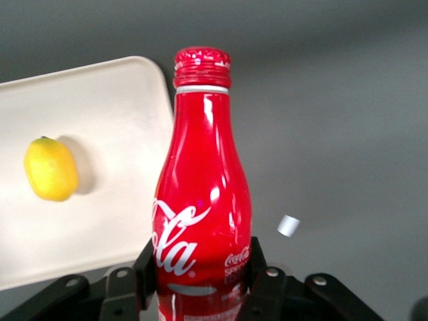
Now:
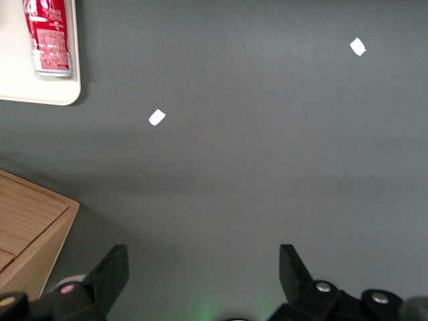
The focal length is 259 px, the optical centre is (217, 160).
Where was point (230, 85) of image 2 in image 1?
[366, 166]
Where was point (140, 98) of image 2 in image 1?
[267, 215]
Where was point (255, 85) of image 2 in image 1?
[395, 157]
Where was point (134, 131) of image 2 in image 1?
[266, 254]
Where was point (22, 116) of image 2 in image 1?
hidden
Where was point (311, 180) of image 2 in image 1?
out of view
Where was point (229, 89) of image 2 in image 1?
[367, 171]
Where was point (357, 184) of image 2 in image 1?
out of view
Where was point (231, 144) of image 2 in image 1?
[383, 232]
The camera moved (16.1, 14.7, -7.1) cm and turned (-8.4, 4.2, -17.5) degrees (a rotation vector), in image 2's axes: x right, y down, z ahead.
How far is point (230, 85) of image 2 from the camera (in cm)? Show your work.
Match in image 1: (366, 166)
Lens distortion: small
Without the rotation = (366, 166) rotated by (8.4, -4.2, 17.5) degrees = (339, 169)
Shift in x = 339 - 230 = 109 px
Pixels from centre = 339 - 217 = 122 px
Depth = (focal length * move right - pixels from centre * move ahead) / shift = (259 * 16.1 - 122 * (-7.1)) / 109 = (4169.9 - (-866.2)) / 109 = 5036.1 / 109 = 46.2 cm
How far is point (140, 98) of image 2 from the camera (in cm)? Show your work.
Match in image 1: (267, 215)
Lens distortion: small
Without the rotation = (267, 215) rotated by (8.4, -4.2, 17.5) degrees = (234, 186)
Shift in x = 234 - 140 = 94 px
Pixels from centre = 234 - 217 = 17 px
Depth = (focal length * move right - pixels from centre * move ahead) / shift = (259 * 16.1 - 17 * (-7.1)) / 94 = (4169.9 - (-120.7)) / 94 = 4290.6 / 94 = 45.6 cm
